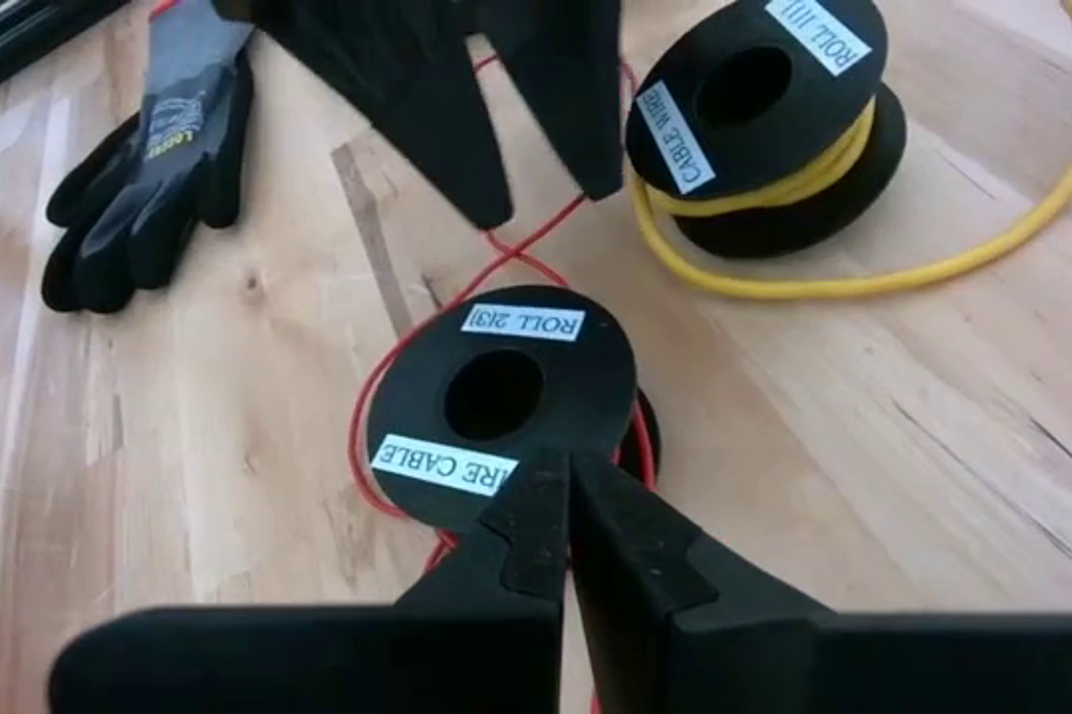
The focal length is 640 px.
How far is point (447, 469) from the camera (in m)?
0.144
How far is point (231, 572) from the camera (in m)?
0.196
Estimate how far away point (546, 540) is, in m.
0.071
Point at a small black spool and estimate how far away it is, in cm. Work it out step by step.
Pixel: (511, 379)
Edge pixels: (372, 463), (622, 333)
Size in pixels = √((622 − 372)² + (463 − 333)²) = 282 px
True size ≈ 6.6 cm
Depth = focal length × true size / size in pixels = 640 × 6.6 / 282 = 15.0 cm
